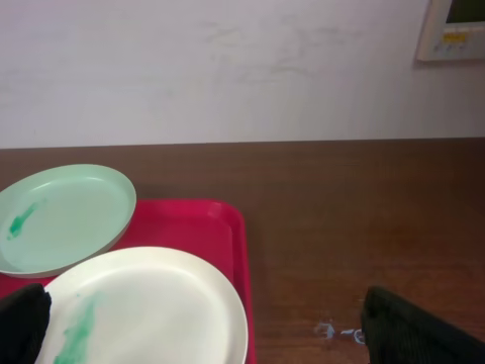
Operator: Where's the white plate at (x=149, y=309) relative to you, gripper frame, all three ways? Round it.
Robot: Move 2 inches left, 6 inches down and 6 inches forward.
